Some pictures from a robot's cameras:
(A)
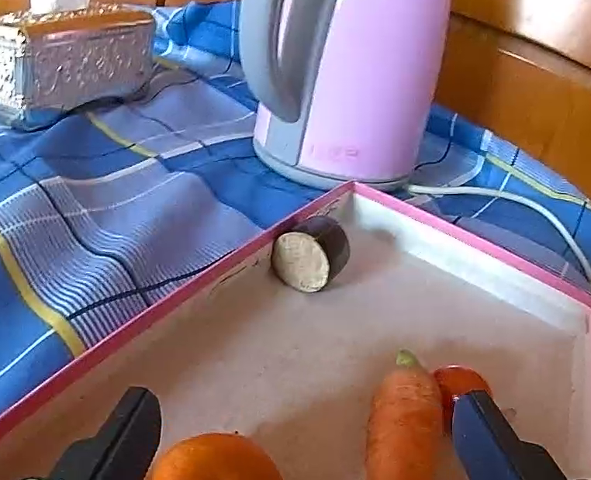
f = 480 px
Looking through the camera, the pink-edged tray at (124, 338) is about seventeen centimetres away.
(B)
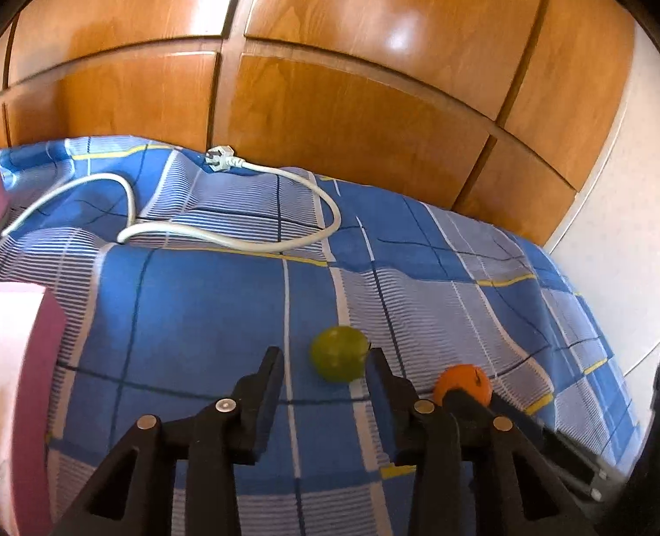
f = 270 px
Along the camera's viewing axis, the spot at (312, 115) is twenty-nine centimetres out.
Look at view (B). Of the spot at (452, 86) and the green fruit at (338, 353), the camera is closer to the green fruit at (338, 353).
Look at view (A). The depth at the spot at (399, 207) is thirty-one centimetres.
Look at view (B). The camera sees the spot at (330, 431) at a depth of thirteen centimetres.
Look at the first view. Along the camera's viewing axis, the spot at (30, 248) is twenty-three centimetres out.
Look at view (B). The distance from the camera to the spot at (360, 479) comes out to eleven centimetres.
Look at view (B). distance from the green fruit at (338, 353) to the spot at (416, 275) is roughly fourteen centimetres
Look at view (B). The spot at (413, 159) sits thirty-five centimetres from the camera.
